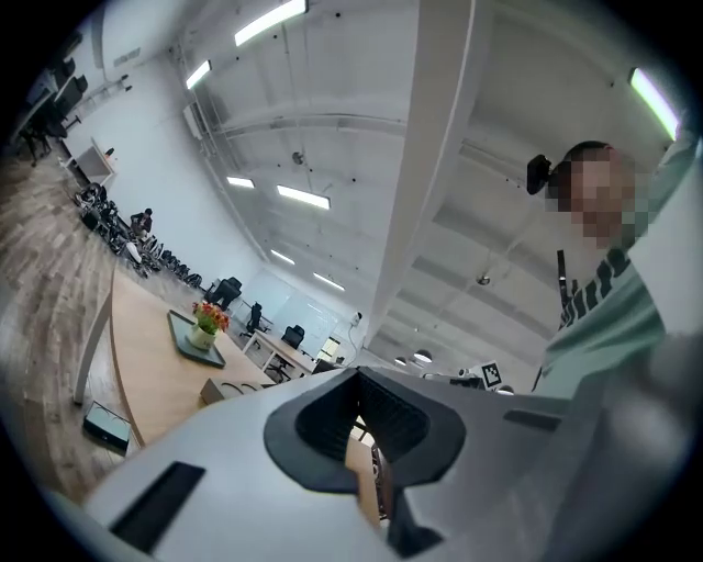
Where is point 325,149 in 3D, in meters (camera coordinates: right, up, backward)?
(-0.502, 2.387, -2.447)

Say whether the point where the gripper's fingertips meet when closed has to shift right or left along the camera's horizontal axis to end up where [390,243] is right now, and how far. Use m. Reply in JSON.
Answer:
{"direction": "right", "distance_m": 0.329}

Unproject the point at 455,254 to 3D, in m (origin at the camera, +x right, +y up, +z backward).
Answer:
(1.946, 0.582, -2.883)

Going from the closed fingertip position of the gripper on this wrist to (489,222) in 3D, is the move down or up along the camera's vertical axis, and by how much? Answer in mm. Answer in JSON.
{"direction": "up", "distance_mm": 979}

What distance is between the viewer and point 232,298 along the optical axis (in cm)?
310.8

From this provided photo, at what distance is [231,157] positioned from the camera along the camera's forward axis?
11.018 feet

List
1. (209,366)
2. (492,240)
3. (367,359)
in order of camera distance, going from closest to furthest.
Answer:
(209,366), (492,240), (367,359)

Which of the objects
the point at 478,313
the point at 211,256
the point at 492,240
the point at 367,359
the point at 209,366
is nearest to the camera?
the point at 209,366

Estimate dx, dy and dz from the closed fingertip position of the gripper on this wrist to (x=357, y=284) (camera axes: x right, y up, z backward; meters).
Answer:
(0.123, 0.030, -6.086)

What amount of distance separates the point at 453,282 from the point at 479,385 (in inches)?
142.31

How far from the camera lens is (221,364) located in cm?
54.7

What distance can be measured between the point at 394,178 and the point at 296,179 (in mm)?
2381

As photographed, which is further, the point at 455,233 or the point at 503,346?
the point at 503,346

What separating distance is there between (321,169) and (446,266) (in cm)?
324.5

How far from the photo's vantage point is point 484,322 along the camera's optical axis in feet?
12.438

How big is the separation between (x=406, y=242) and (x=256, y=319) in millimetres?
4115

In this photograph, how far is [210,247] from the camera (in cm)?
437.7

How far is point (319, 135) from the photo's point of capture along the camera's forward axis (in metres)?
2.245

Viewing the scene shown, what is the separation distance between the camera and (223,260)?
16.434 ft

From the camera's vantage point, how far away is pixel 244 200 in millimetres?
4470

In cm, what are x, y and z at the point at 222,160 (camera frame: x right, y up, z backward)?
(-356.2, 335.4, -316.0)

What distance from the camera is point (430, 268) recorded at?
353.3 cm

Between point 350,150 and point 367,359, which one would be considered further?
point 367,359

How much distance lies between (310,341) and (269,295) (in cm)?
224.9

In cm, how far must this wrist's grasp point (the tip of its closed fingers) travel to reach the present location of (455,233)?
283.0

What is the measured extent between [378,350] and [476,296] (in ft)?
14.211

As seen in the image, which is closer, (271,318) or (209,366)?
(209,366)
